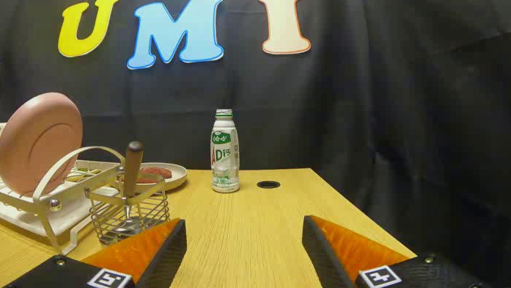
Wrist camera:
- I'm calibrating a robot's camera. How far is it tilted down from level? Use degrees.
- 7°
